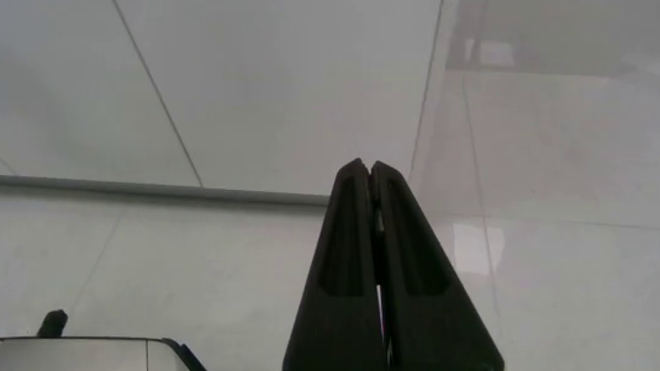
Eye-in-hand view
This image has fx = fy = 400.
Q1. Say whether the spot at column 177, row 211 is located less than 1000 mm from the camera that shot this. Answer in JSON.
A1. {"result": true}

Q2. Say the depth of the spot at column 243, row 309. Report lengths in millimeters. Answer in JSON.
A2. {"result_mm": 703}

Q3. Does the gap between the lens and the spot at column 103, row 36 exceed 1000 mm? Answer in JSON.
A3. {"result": false}

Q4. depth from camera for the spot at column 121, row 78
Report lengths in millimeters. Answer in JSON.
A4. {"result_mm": 561}

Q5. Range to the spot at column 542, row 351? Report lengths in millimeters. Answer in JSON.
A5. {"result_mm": 632}

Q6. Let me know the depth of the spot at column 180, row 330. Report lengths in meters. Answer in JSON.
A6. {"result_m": 0.688}

